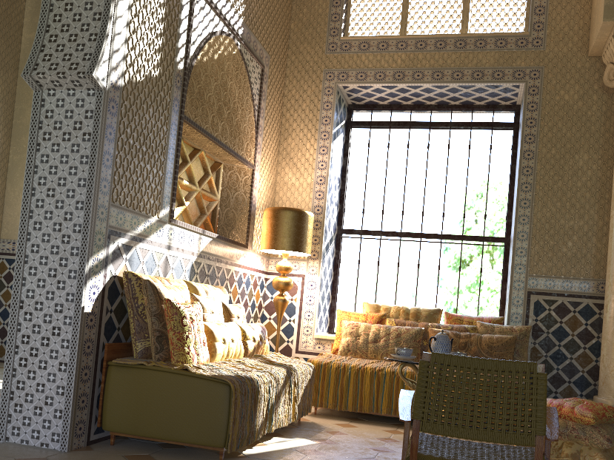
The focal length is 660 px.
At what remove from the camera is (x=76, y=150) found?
571 centimetres

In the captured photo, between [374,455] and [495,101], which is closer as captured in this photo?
[374,455]

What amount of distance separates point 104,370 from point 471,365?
3.68 m

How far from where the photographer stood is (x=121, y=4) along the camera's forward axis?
5.99 m

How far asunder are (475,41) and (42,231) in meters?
7.10

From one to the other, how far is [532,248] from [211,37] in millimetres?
5262

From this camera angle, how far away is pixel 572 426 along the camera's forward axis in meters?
6.80

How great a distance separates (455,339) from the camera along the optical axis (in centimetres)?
878

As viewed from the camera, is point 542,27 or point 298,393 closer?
point 298,393

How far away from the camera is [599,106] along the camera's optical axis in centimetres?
951

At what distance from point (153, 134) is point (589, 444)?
5486 millimetres

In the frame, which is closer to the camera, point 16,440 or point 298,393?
point 16,440

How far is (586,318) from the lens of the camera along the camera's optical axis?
9.12m

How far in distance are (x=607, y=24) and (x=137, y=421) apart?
7.47 m

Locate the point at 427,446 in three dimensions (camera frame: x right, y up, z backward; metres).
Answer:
(0.69, -1.23, -3.66)

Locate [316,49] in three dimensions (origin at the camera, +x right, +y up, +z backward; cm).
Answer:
(15, 285, -1070)

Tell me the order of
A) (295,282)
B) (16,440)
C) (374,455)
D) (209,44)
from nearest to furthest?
(16,440) < (374,455) < (209,44) < (295,282)

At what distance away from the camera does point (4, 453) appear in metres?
5.12

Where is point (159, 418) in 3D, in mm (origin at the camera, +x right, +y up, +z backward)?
(-1279, -1639, -5558)

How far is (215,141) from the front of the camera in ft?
26.6

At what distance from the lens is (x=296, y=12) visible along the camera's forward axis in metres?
10.9

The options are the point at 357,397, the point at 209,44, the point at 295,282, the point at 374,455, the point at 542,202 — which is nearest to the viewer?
the point at 374,455

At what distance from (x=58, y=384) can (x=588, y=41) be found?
8448 mm
